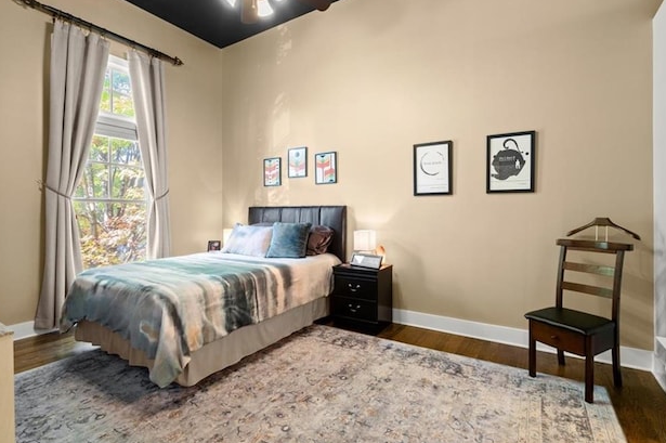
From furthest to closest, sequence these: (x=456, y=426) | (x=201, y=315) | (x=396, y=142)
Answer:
(x=396, y=142)
(x=201, y=315)
(x=456, y=426)

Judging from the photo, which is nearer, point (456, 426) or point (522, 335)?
point (456, 426)

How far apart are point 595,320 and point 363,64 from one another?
3157mm

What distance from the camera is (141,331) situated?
2.14 metres

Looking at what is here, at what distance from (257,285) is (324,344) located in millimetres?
817

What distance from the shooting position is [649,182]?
2.48 metres

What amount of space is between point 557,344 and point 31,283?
4475 millimetres

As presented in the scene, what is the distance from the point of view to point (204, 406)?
2052mm

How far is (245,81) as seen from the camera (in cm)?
479

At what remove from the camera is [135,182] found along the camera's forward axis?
418cm

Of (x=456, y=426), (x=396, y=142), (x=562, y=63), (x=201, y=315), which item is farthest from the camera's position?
(x=396, y=142)

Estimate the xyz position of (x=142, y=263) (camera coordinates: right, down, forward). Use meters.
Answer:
(-1.74, 0.39, 3.10)

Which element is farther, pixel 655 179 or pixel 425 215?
pixel 425 215

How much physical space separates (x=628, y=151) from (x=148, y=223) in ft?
15.9

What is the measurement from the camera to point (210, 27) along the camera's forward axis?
4424 mm

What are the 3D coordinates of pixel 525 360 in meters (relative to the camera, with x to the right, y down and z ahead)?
(1.52, 1.09, 2.67)

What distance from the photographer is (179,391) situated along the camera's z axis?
7.29ft

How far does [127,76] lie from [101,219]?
1734 millimetres

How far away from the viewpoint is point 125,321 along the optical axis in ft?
7.53

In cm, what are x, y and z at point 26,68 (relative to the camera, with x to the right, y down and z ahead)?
(-288, -144, 318)

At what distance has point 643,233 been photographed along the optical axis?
8.21 feet

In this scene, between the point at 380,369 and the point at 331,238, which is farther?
the point at 331,238

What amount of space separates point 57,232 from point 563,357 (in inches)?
181
